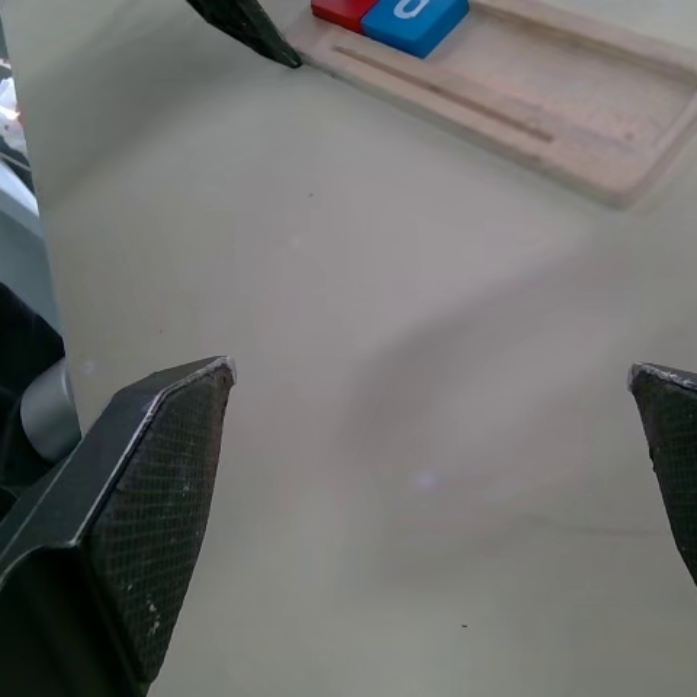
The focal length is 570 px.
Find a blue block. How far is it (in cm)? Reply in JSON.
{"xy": [413, 28], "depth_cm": 21.5}
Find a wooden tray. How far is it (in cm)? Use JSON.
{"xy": [587, 100], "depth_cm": 18.2}
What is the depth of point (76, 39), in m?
0.298
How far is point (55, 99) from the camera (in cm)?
28.1
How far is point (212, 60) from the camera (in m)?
0.250
